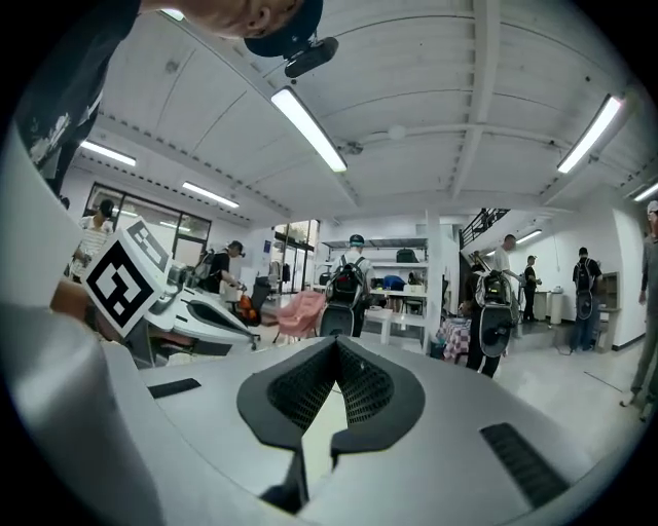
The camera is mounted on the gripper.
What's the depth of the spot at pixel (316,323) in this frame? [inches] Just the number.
97.2
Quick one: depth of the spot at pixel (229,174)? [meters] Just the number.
2.338
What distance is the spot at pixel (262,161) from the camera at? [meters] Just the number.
2.097
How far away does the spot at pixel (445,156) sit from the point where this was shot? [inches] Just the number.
64.0
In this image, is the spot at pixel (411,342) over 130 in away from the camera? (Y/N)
N
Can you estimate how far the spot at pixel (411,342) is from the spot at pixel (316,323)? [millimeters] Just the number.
1631
